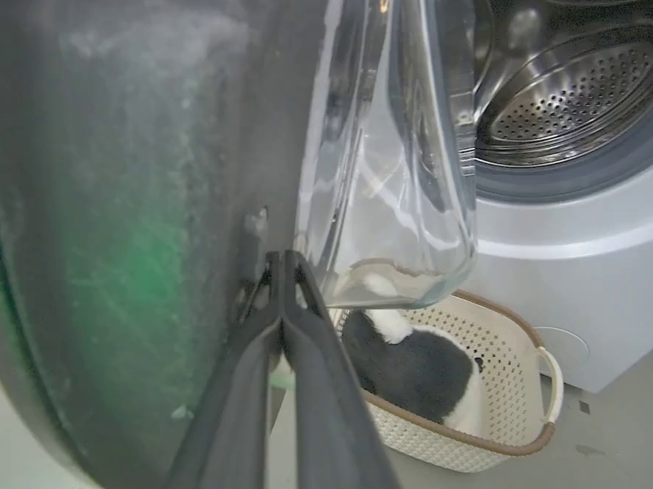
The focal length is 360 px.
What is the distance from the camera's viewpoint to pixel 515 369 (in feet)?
1.827

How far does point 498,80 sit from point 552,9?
0.456 ft

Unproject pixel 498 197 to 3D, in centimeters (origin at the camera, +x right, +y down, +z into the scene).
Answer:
(23.2, -6.4, 51.0)

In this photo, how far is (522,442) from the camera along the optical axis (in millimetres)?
465

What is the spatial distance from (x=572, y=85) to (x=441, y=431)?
0.635 m

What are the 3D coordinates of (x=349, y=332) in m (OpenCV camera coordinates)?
(0.034, 0.139, 0.572)

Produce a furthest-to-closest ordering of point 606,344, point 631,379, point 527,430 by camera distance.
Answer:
point 631,379, point 606,344, point 527,430

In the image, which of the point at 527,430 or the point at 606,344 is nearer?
the point at 527,430

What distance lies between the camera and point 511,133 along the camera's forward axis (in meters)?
0.781

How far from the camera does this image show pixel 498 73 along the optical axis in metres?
0.735

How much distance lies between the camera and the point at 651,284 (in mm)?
479

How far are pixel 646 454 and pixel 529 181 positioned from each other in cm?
49.0

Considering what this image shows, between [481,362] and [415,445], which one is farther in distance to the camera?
[481,362]

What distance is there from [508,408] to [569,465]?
5.87 inches

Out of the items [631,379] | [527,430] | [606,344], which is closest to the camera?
[527,430]

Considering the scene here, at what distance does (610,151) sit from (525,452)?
0.362 m

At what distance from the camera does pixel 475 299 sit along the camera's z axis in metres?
0.588

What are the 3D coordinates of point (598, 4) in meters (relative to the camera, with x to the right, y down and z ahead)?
(0.448, -0.395, 0.602)

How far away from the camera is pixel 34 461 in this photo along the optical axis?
1.513ft

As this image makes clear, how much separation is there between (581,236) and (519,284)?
10.3 centimetres

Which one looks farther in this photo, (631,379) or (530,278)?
(631,379)

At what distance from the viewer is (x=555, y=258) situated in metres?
0.509

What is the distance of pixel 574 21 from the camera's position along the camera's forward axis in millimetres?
633
